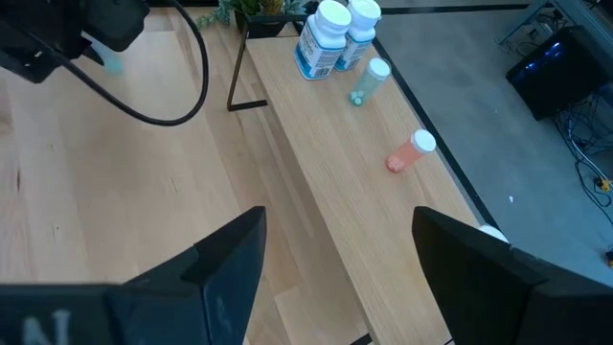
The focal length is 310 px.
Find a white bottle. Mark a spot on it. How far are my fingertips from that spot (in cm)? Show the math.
Where the fingertips would meet: pixel (334, 221), depth ≈ 10.9 cm
White bottle: pixel (320, 47), depth ≈ 34.7 cm
Forward = object depth - fingertip depth = 34.7 - 10.9 = 23.8 cm
Right of the fingertips ≈ 0.7 cm
Down from the fingertips ≈ -15.5 cm
Straight-line distance = √(forward² + right² + down²) = √(23.8² + 0.7² + (-15.5)²) = 28.4 cm
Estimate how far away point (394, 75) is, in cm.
213.5
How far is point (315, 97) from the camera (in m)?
0.384
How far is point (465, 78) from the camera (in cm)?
239.9
